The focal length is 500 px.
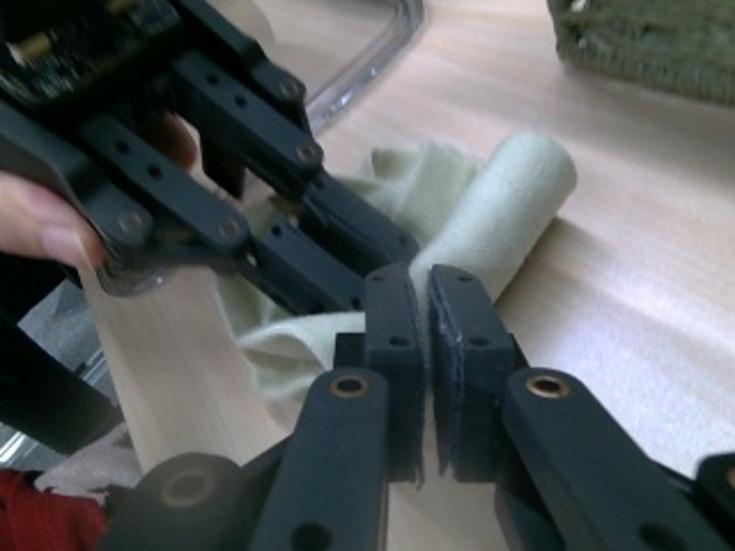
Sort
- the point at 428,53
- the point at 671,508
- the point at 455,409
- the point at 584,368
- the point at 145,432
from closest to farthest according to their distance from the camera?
the point at 671,508 < the point at 455,409 < the point at 584,368 < the point at 145,432 < the point at 428,53

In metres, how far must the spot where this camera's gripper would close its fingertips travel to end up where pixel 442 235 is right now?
0.017

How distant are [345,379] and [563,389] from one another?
0.029 metres

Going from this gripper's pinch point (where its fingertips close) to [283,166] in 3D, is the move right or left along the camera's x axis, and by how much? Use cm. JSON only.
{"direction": "left", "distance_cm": 3.4}

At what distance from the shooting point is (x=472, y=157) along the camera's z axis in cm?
16.8

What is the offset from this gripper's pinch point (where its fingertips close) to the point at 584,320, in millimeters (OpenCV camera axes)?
(44, 5, 12)

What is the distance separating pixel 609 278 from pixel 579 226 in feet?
0.062

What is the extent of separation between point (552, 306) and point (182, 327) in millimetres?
139

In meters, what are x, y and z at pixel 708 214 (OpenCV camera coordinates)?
(0.085, -0.015, 0.122)

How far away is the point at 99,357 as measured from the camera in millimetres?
1318

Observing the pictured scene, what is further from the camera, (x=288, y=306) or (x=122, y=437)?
(x=122, y=437)

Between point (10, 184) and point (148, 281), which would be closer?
point (10, 184)

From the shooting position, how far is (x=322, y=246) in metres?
0.138

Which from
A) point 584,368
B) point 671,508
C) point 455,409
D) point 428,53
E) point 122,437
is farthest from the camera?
point 122,437

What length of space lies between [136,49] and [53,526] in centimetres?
22.1

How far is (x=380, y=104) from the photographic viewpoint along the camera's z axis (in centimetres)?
21.3

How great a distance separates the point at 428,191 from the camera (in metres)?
0.150

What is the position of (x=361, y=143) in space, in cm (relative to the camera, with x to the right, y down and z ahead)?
(-0.2, -5.4, 20.5)

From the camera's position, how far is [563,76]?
17.0 cm

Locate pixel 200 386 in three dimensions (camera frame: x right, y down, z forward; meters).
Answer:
(-0.058, 0.039, 0.175)

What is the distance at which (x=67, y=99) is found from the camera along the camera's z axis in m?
0.122

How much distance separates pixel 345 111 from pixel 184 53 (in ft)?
0.299

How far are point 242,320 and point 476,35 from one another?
0.151 m

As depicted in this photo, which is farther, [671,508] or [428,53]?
[428,53]

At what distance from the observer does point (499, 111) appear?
17.6 centimetres

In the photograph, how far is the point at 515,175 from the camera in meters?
0.110

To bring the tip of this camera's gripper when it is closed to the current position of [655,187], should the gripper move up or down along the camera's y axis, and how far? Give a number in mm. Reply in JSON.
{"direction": "up", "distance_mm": 30}
